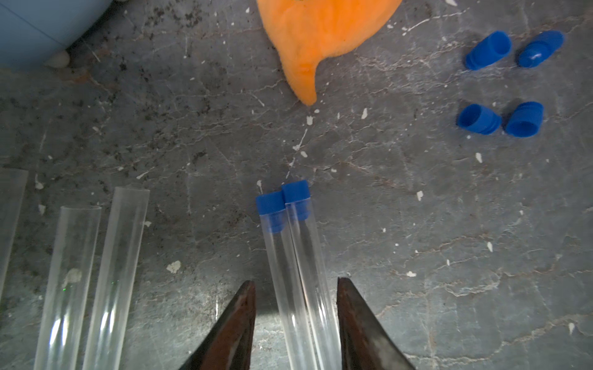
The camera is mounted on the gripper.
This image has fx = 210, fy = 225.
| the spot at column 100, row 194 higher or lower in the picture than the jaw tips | higher |
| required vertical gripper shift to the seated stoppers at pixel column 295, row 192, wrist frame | 1.1 inches up |
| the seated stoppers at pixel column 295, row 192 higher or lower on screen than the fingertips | higher |
